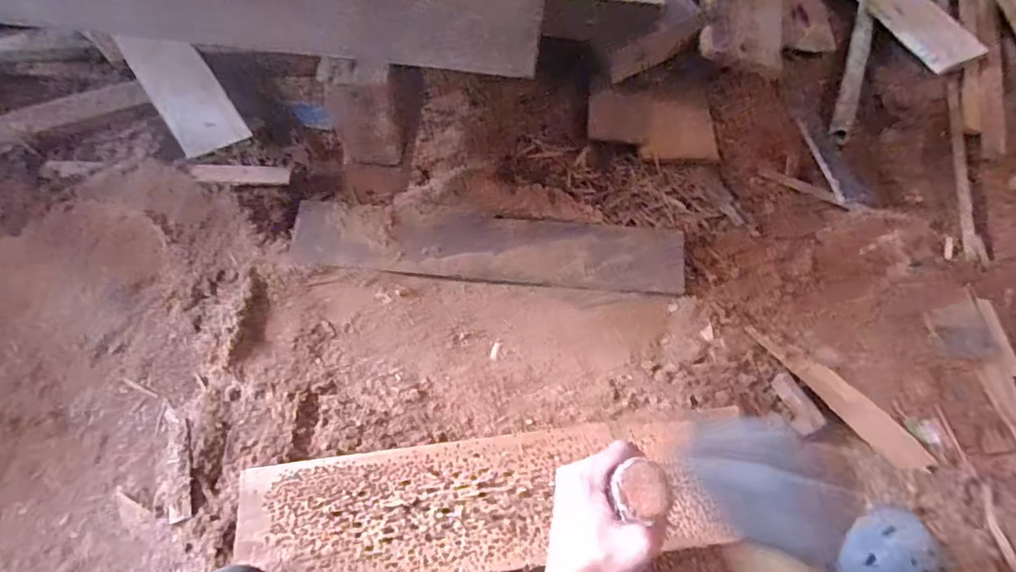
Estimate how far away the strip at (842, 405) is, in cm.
66.8
